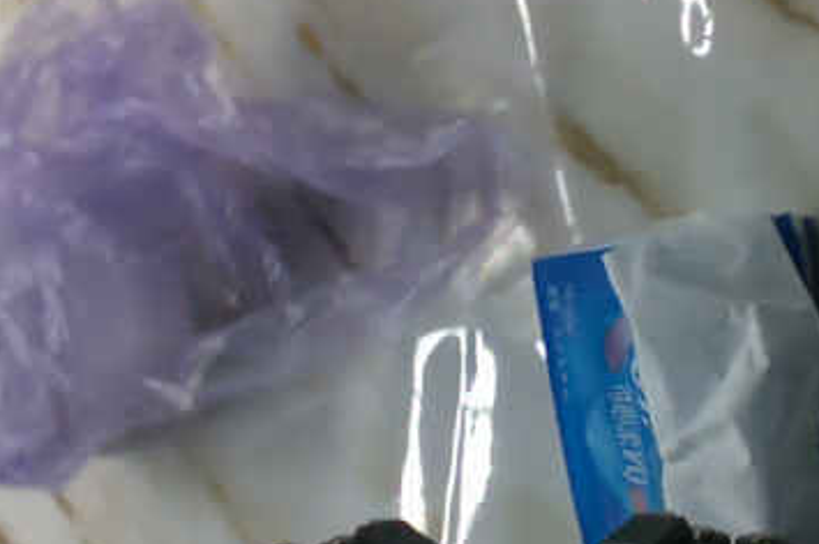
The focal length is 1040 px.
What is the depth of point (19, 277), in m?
0.407
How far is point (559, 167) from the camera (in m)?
0.429
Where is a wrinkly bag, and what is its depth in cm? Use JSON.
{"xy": [144, 243], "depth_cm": 42.3}
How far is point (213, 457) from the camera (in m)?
0.553
